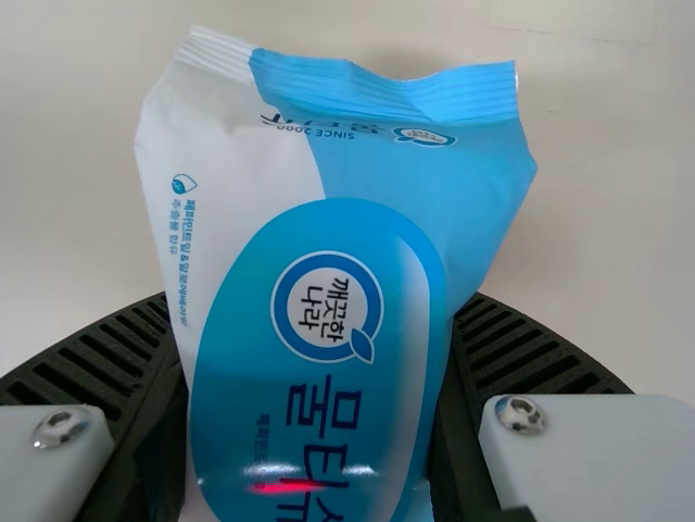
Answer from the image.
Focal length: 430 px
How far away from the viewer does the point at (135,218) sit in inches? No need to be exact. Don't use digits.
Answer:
Seven inches
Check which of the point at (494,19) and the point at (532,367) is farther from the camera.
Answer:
The point at (494,19)
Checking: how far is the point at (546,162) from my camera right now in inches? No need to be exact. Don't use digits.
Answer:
Six inches
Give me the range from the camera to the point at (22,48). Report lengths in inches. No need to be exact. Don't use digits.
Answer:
Seven inches
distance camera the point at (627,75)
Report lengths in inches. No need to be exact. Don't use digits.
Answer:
Six inches
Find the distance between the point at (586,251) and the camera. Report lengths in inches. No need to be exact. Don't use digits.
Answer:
Six inches
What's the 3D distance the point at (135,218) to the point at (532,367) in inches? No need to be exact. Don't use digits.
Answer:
Six inches
